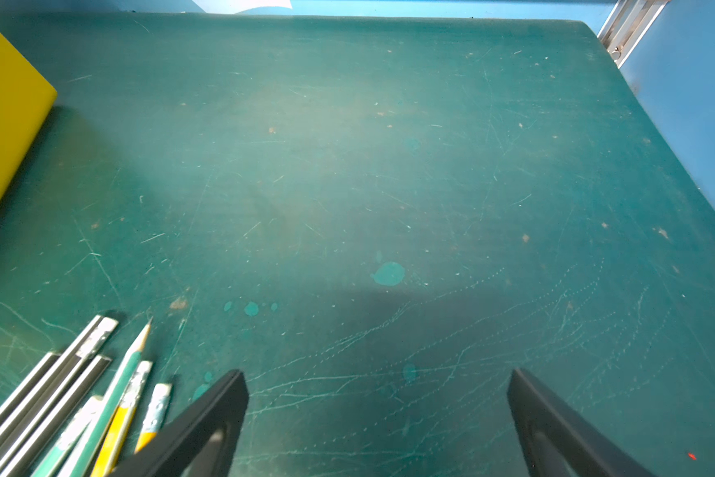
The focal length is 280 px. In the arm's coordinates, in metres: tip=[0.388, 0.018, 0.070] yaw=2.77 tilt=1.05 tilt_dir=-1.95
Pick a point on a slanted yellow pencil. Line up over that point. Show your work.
Slanted yellow pencil: pixel (125, 412)
Going straight down, the gripper lands at: (381, 410)
Error right in the picture ≈ -0.126 m
Error up in the picture ≈ -0.003 m
Picture right, in the arm's axes = (cos(yaw), sin(yaw)) = (cos(2.77), sin(2.77)) = (-0.932, 0.363)
Picture up, in the arm's axes = (-sin(yaw), cos(yaw)) = (-0.363, -0.932)
Move = error right * picture right + error up * picture up = -0.126 * (-0.932, 0.363) + (-0.003) * (-0.363, -0.932) = (0.119, -0.043) m
Target = tip + move = (0.388, 0.018) + (0.119, -0.043) = (0.507, -0.025) m
Length of the move = sqrt(0.119^2 + (-0.043)^2) = 0.127 m
Lined up before moving (within 0.02 m)? 0.127 >= 0.02, so no
